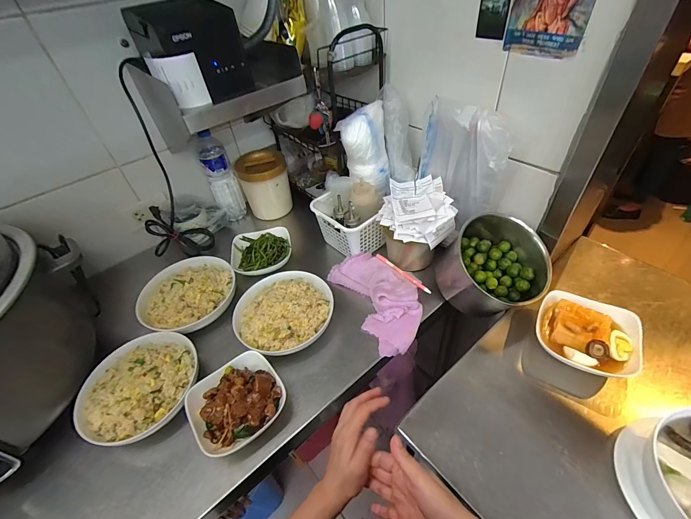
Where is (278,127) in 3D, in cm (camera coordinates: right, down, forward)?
(-19.7, -38.9, 95.8)

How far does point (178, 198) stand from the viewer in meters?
0.84

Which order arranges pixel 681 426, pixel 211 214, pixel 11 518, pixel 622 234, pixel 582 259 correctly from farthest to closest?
pixel 622 234, pixel 211 214, pixel 582 259, pixel 11 518, pixel 681 426

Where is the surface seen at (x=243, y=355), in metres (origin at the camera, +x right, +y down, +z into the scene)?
(-0.187, 0.176, 0.598)

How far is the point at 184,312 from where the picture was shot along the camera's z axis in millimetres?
687

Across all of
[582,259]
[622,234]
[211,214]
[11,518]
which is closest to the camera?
[11,518]

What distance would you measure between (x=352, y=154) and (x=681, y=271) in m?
2.23

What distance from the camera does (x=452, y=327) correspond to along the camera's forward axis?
0.97m

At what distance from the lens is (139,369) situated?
22.46 inches

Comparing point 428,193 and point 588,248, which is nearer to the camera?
point 428,193

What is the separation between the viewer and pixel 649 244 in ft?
6.63

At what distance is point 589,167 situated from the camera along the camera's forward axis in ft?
1.78

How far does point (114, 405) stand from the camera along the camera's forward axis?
0.54m

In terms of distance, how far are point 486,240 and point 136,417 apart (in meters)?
0.73

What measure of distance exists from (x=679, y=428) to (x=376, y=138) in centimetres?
67.6

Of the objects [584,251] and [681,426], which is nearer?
[681,426]

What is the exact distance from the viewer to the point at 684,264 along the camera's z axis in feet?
6.16

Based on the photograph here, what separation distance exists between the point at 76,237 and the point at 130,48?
0.42 m

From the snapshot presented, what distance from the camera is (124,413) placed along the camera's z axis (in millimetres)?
521

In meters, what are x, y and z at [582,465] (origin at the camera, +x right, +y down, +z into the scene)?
(0.335, 0.290, 0.459)

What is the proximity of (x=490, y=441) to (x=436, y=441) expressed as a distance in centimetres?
8.1

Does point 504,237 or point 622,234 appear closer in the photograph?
point 504,237

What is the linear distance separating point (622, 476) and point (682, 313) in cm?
37.4
